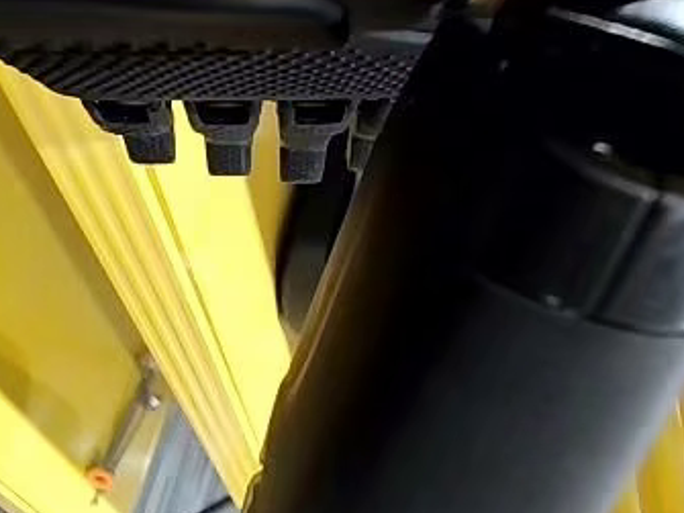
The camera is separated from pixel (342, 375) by 8cm.
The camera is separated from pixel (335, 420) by 8cm.
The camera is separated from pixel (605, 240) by 6cm.
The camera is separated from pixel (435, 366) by 7cm.
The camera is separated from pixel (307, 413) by 8cm.
